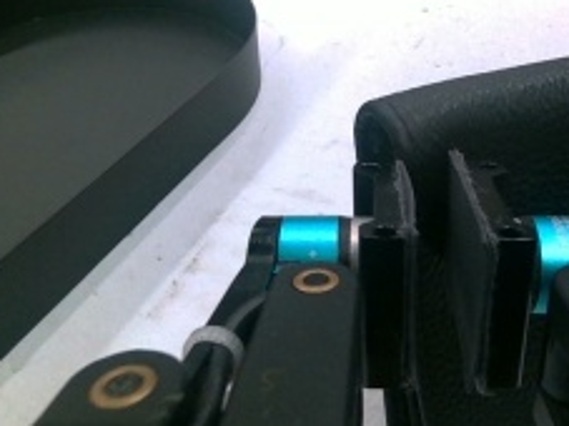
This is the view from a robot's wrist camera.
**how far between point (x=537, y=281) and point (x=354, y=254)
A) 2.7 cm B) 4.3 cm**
A

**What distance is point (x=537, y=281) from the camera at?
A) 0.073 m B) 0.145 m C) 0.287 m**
A

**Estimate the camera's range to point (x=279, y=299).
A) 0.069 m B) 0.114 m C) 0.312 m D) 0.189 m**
A

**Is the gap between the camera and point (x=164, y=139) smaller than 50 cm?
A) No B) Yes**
B

